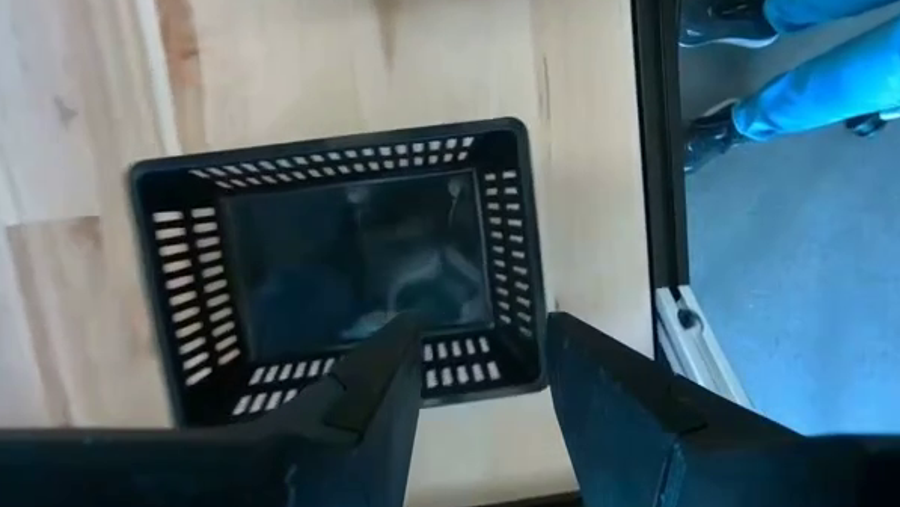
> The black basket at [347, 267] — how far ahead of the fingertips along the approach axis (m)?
Approximately 0.134 m
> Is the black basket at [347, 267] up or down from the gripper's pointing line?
Down
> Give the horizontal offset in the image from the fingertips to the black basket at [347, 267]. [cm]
Left 6.2 cm
